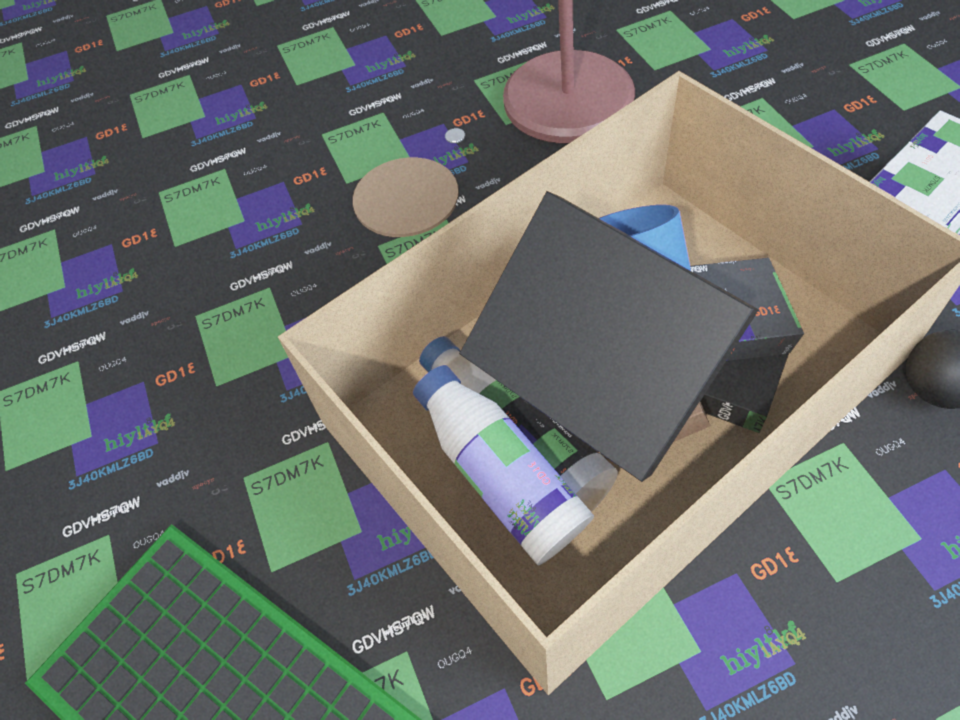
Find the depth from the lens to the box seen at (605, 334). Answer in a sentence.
The distance between the lens and the box seen at (605, 334) is 459 millimetres.
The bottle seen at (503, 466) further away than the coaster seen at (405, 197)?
no
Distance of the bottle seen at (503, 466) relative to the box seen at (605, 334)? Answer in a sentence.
The distance separating the box seen at (605, 334) and the bottle seen at (503, 466) is roughly 100 millimetres.
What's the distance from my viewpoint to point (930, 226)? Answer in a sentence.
Measured from the camera, point (930, 226) is 518 millimetres away.
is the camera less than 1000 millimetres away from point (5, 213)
yes
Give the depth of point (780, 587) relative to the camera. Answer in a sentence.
The distance from the camera to point (780, 587) is 513 millimetres.
